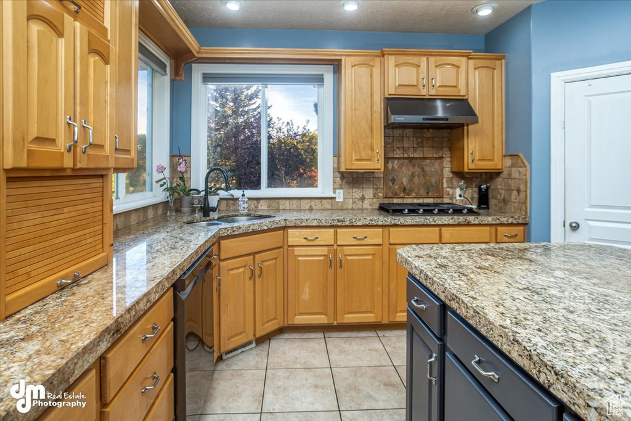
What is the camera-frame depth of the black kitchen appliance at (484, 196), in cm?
349.4
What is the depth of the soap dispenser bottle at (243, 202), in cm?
320.7
